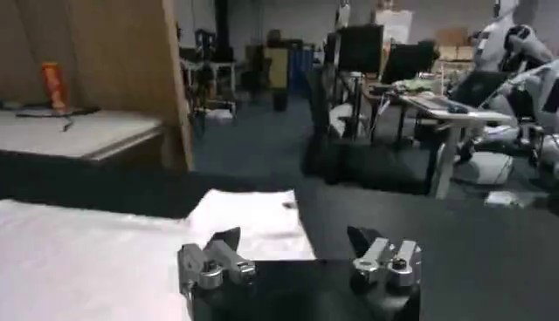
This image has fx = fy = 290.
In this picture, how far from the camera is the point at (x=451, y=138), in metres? The point at (x=451, y=138) sits about 1.49 m away.
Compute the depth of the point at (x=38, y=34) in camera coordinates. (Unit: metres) About 1.52 m from the camera.
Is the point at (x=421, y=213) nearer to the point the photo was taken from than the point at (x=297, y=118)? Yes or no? yes
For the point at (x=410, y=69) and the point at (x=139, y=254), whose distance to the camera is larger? The point at (x=410, y=69), I'd say.
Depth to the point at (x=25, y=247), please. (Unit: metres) Estimated at 0.42 m.
